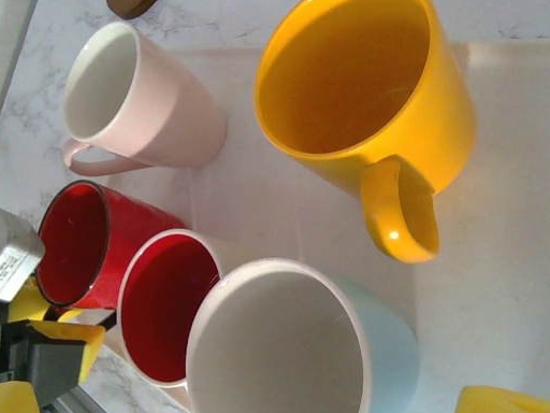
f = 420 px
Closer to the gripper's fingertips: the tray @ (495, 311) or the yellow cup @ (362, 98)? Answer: The tray
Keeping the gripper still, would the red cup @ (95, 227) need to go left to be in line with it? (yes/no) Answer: No
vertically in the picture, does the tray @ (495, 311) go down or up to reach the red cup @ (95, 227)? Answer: Up
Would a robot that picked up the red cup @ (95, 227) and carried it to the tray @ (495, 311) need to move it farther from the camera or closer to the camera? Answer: Closer
